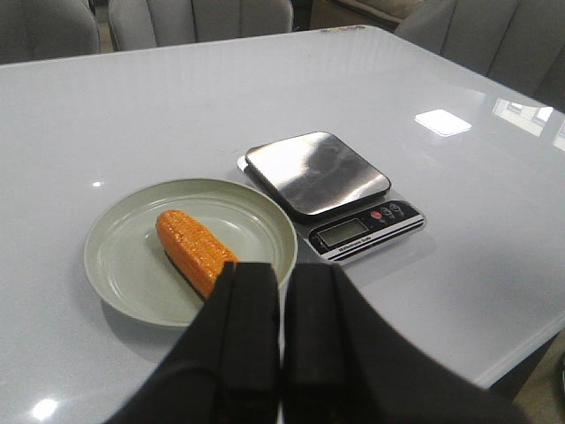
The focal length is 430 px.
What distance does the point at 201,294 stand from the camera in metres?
0.392

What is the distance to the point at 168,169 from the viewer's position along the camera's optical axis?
555mm

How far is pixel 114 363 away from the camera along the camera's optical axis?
0.342 m

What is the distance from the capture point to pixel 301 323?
0.089 m

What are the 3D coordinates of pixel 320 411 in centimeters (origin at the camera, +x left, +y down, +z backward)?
(-0.7, 3.9, -7.8)

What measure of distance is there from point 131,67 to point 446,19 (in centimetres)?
76.7

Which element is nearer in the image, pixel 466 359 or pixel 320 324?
pixel 320 324

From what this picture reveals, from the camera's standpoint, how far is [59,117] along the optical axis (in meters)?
0.630

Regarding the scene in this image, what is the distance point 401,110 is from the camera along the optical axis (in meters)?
0.752

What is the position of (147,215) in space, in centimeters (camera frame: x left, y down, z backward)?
(14.4, 2.5, -46.3)

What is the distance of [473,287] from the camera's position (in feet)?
1.459

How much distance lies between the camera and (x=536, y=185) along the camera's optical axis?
1.989ft

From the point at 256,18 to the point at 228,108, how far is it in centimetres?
59.2

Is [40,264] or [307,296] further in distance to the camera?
[40,264]

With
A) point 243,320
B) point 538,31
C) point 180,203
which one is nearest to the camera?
point 243,320

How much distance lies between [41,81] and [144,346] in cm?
54.8

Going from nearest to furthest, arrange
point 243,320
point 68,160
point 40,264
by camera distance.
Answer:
point 243,320
point 40,264
point 68,160

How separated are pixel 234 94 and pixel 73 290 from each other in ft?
1.458

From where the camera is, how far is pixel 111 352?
13.74 inches

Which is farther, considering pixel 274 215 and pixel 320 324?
pixel 274 215

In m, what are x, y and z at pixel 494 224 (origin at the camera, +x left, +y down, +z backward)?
(-0.256, 0.039, -0.528)

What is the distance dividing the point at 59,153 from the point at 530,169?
0.651m

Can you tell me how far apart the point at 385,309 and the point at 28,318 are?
31.4cm
